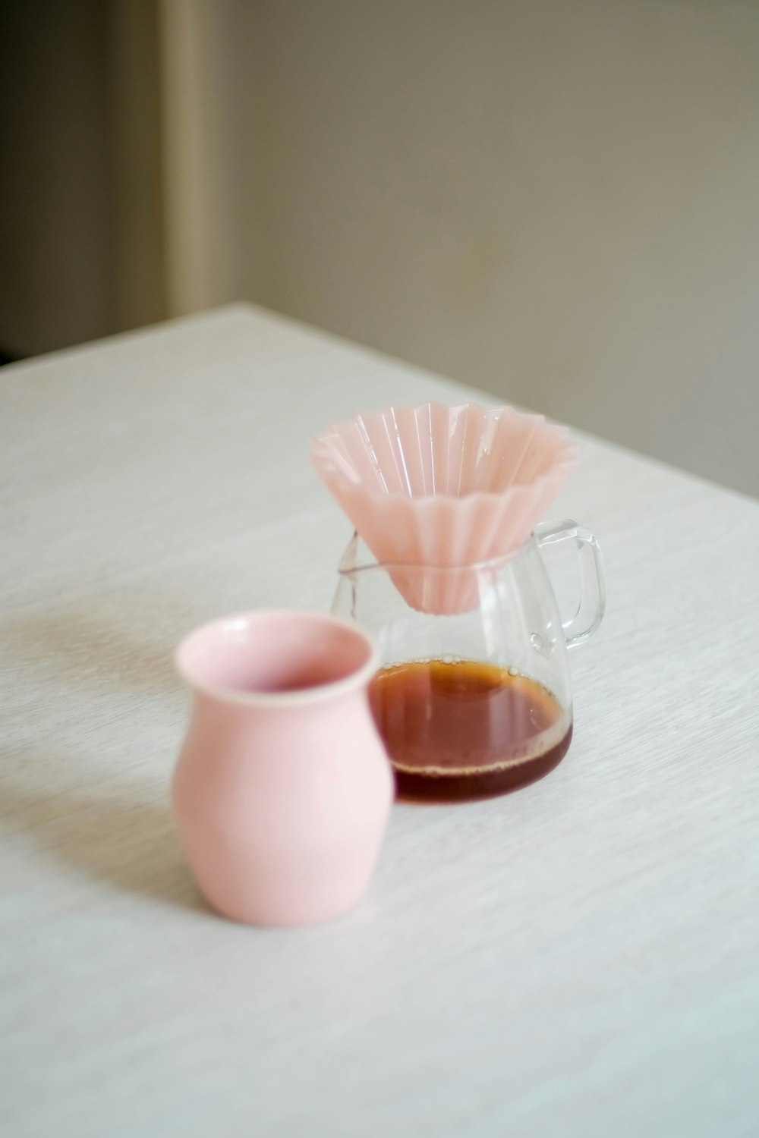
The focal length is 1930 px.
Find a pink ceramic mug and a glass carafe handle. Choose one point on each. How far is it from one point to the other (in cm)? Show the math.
Pink ceramic mug: pixel (280, 766), depth ≈ 70.6 cm
Glass carafe handle: pixel (587, 577), depth ≈ 87.2 cm
Gap across the image ≈ 14.7 cm
Depth gap = 87.2 - 70.6 = 16.6 cm
Distance = √(gap across the image² + depth gap²) = √(14.7² + 16.6²) = 22.2 cm
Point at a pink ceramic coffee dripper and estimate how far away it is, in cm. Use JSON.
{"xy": [442, 489], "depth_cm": 84.4}
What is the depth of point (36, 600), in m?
1.009
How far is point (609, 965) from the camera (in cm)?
73.1
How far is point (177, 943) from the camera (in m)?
0.738
